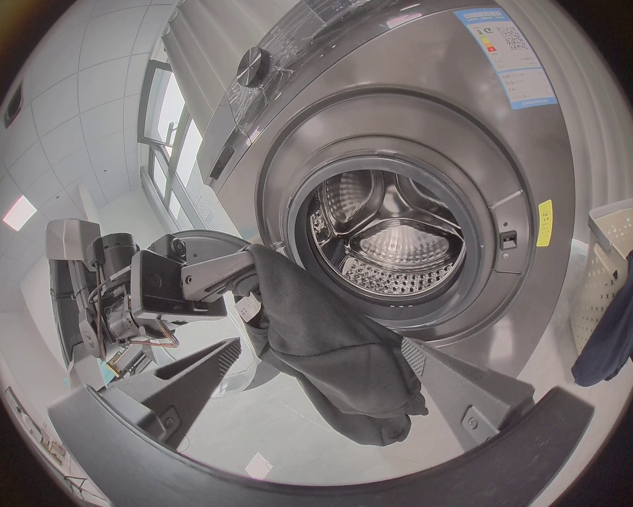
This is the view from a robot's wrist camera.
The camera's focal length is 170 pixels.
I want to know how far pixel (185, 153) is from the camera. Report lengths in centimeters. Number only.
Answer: 158.2
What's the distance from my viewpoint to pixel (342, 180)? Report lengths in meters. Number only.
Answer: 0.507
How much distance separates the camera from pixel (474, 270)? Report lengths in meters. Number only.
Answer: 0.171
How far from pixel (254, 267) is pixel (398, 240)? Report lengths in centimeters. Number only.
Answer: 50.2
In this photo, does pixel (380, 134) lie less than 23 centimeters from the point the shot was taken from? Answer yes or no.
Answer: Yes.
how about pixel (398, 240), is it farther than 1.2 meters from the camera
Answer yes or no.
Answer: No.
